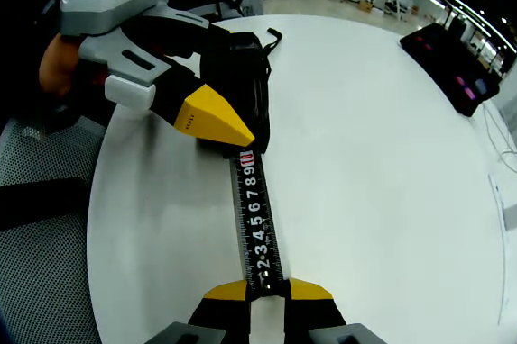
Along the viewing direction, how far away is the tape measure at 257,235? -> 0.116 m
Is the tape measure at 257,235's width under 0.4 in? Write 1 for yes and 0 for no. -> 0
